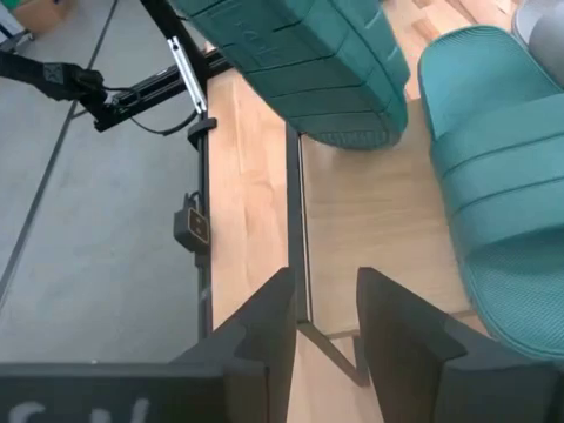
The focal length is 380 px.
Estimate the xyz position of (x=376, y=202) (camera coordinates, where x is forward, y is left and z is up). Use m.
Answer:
(0.290, -0.073, 0.007)

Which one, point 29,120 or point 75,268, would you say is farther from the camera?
point 29,120

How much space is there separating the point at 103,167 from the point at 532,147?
2759 mm

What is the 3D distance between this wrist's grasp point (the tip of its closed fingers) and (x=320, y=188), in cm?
21.4

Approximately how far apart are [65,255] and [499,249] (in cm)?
242.7

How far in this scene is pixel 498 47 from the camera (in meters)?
0.292

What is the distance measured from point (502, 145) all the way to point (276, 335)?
0.633ft

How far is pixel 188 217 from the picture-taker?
0.517 m

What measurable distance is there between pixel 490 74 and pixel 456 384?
11.61 inches

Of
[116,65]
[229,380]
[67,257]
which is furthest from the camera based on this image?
[116,65]

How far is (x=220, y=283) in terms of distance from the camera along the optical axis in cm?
50.0

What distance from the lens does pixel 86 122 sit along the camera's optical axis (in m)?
3.122

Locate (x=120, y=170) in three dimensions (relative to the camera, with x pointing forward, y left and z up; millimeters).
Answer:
(2481, 1034, 260)

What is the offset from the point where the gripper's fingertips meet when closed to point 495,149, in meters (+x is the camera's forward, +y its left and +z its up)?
(0.097, -0.104, 0.053)

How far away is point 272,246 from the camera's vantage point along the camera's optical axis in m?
0.500

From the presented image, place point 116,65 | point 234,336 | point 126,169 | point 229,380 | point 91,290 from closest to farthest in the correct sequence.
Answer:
point 229,380, point 234,336, point 91,290, point 126,169, point 116,65

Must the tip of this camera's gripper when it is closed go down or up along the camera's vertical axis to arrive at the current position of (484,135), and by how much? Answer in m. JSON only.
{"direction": "up", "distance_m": 0.062}

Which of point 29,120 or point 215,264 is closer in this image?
point 215,264

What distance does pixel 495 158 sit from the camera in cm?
20.6

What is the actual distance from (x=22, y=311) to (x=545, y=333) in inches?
97.15

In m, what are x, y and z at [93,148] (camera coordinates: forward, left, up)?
(2.822, 1.373, 0.459)

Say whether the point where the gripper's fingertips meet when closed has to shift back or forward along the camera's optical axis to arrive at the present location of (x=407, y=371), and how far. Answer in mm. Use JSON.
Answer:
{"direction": "back", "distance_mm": 37}

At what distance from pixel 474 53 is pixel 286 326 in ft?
1.015

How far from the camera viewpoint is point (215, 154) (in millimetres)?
665

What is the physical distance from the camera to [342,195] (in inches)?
12.08

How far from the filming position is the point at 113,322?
174.8 centimetres

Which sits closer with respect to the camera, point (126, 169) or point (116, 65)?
point (126, 169)
